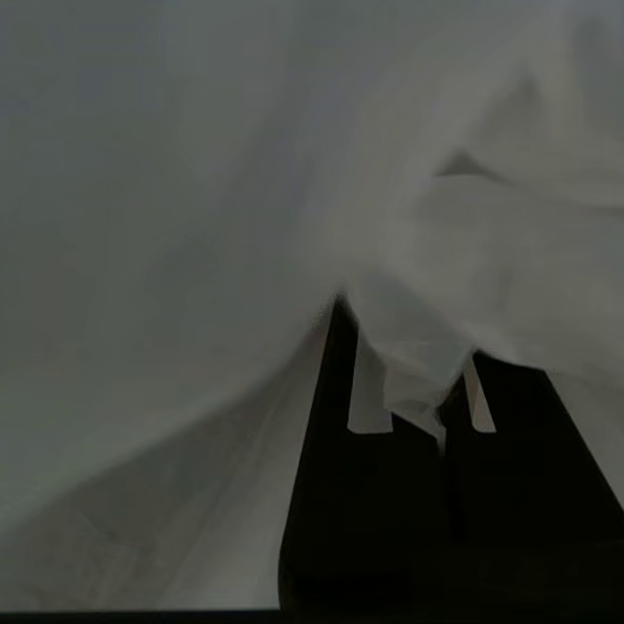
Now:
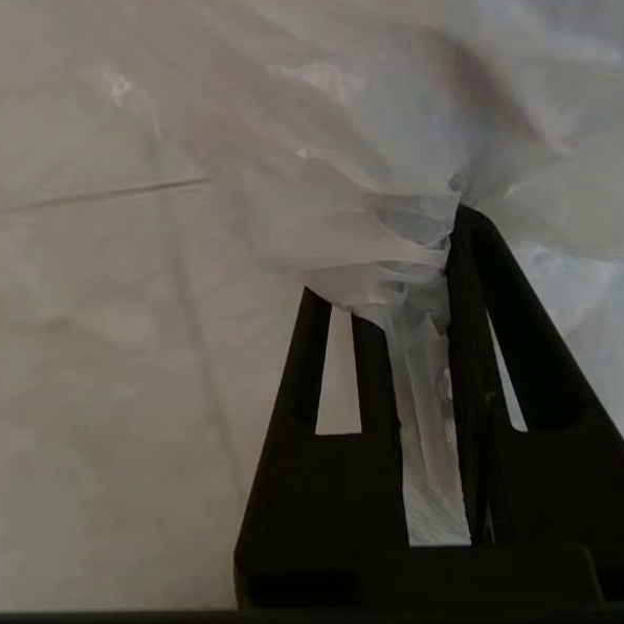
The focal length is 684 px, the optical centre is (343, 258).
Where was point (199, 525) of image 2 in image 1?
out of view
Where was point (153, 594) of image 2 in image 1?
out of view
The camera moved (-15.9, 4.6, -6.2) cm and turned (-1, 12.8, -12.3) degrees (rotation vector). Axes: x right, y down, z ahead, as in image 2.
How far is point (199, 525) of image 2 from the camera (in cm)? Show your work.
Match in image 1: out of view, so can't triangulate
Depth by eye ≈ 52.2 cm
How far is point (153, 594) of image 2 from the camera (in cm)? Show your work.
Match in image 1: out of view, so can't triangulate
Depth by eye ≈ 55.2 cm
